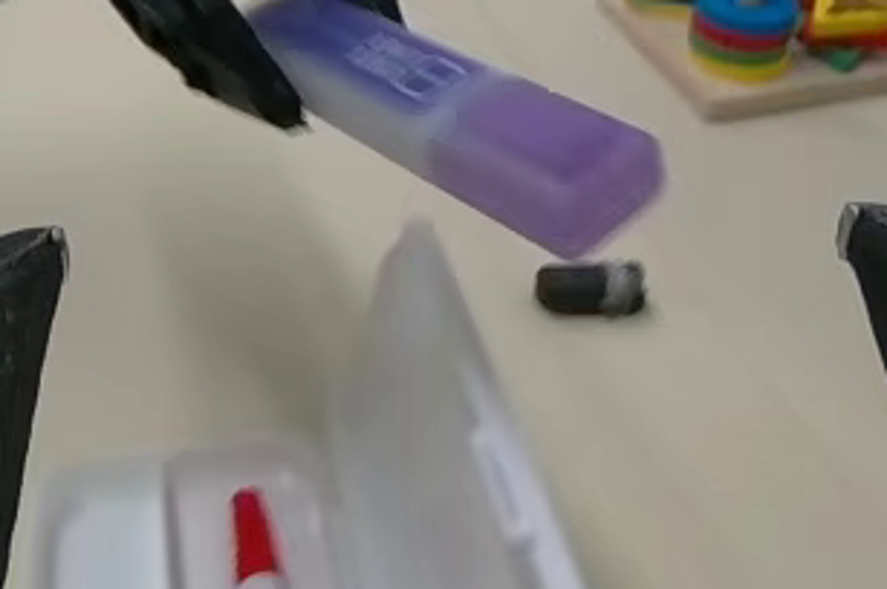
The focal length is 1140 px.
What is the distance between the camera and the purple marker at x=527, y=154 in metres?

0.219 meters

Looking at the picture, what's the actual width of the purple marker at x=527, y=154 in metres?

0.026 meters

